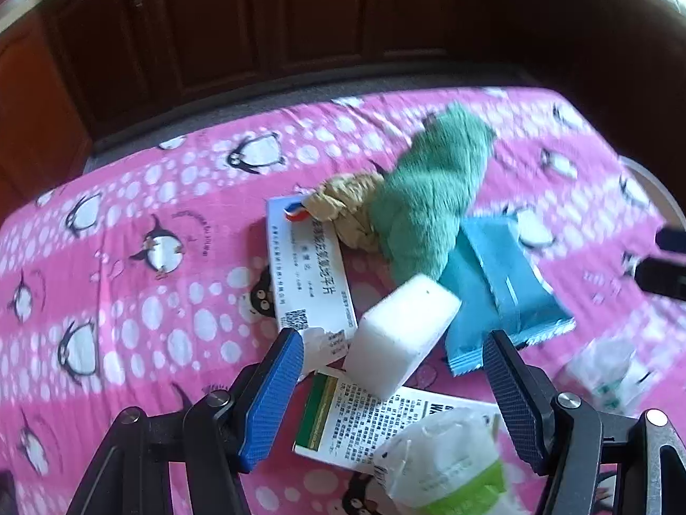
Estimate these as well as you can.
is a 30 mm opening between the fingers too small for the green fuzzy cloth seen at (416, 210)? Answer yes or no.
yes
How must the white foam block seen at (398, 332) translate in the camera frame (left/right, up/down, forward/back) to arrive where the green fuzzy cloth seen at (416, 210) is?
10 mm right, 58 mm up, 37 mm forward
